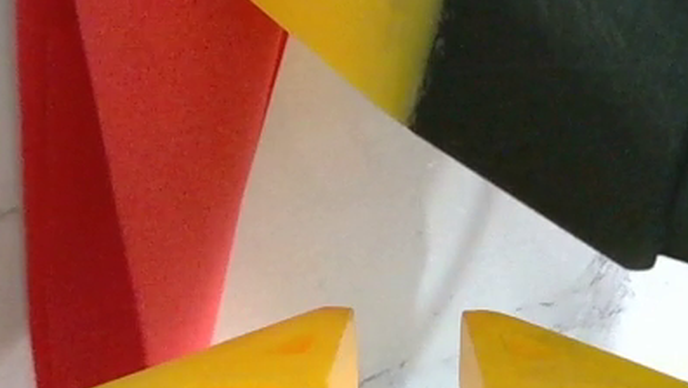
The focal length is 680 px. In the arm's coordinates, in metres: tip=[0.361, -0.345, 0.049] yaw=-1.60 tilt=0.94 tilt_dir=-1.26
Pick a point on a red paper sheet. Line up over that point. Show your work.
Red paper sheet: pixel (148, 65)
Where the gripper would land: (248, 274)
Offset right in the picture ≈ -0.016 m
Offset up in the picture ≈ 0.038 m
Picture right, in the arm's axes = (cos(yaw), sin(yaw)) = (cos(-1.60), sin(-1.60)) = (-0.029, -1.000)
Picture up, in the arm's axes = (-sin(yaw), cos(yaw)) = (1.000, -0.029)
Move = offset right * picture right + offset up * picture up = -0.016 * (-0.029, -1.000) + 0.038 * (1.000, -0.029) = (0.038, 0.015) m
Goal = tip + move = (0.361, -0.345) + (0.038, 0.015) = (0.399, -0.330) m
Length of the move = sqrt(0.038^2 + 0.015^2) = 0.041 m
Lined up already (within 0.02 m)? 0.041 >= 0.02, so no
